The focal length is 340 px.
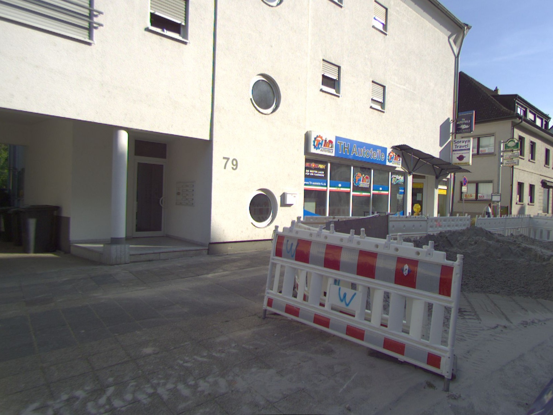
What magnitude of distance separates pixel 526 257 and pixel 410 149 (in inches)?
297

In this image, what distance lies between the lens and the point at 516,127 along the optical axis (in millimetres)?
22445

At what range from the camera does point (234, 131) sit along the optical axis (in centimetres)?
827

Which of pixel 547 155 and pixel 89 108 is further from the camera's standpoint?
pixel 547 155

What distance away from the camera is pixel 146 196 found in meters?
12.0

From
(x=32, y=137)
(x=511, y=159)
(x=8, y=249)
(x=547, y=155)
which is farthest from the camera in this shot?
(x=547, y=155)

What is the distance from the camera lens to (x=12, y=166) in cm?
1333

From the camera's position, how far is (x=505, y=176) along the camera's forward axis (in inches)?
888

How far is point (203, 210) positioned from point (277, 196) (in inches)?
78.4

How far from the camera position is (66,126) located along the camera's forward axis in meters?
8.30

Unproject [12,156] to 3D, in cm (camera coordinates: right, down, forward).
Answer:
(-984, -184, 1328)

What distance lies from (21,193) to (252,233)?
7.28 metres

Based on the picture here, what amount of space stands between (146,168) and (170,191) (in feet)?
8.71

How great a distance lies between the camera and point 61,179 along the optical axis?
27.9 feet

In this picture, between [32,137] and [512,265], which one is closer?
[512,265]

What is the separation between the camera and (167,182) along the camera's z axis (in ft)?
33.0

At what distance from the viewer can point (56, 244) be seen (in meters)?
8.64

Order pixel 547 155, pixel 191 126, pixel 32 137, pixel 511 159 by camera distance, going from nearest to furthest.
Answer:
pixel 191 126 → pixel 32 137 → pixel 511 159 → pixel 547 155

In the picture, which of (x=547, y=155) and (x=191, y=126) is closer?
(x=191, y=126)

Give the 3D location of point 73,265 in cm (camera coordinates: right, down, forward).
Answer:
(-381, 104, 665)

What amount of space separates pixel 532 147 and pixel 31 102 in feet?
103

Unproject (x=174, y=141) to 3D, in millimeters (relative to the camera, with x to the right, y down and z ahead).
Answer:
(-2855, -1770, 9725)

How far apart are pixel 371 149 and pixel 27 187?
10.5 meters
